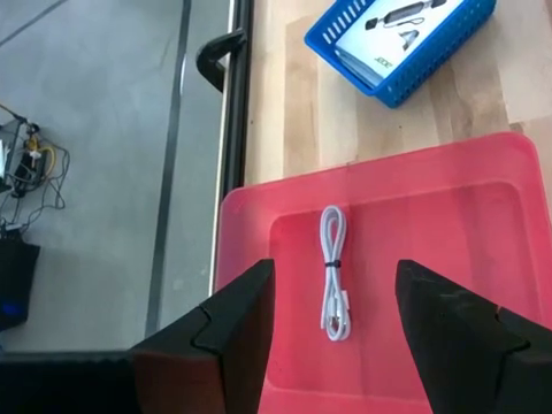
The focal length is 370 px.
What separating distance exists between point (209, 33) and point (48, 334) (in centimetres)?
183.6

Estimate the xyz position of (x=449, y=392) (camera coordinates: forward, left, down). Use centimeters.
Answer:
(7.3, -3.6, 3.8)

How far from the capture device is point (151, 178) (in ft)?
6.45

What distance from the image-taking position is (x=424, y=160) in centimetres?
27.6

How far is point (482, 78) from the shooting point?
1.030ft

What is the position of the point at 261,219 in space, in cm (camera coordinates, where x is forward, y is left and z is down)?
(39.2, 1.4, 1.3)

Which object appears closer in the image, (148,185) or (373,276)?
(373,276)

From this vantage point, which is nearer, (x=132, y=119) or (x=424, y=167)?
(x=424, y=167)

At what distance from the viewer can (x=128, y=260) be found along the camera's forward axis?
6.196 ft

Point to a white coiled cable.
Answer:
(332, 270)

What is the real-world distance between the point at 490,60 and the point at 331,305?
256mm

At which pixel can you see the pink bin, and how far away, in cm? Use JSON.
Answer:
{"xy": [530, 230], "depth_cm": 26.3}

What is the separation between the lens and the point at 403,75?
12.35 inches

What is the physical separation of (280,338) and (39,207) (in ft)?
8.63

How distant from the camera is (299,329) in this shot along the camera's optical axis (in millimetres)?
345

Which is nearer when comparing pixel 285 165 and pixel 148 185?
pixel 285 165

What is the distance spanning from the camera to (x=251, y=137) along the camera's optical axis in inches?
17.60

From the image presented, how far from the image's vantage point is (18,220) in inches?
102.16

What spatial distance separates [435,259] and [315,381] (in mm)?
148
